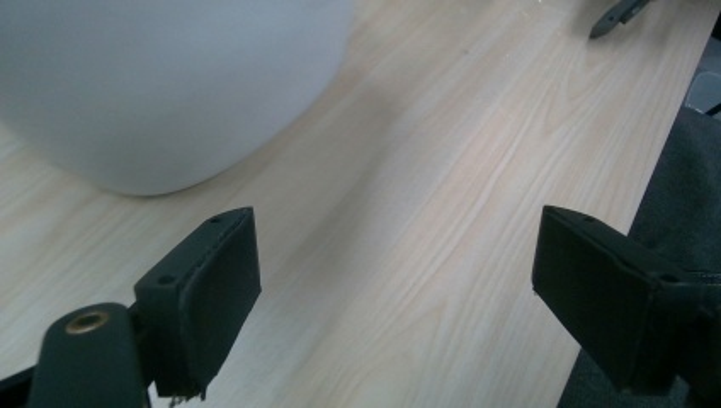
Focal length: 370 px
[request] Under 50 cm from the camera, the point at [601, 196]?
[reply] yes
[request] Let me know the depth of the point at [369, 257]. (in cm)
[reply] about 19.5 cm
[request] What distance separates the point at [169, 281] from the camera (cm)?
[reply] about 6.7 cm
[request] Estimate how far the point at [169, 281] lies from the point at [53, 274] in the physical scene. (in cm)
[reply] about 15.0 cm
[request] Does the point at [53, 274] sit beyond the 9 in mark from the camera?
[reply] no
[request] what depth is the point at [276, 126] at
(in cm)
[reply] about 20.5 cm
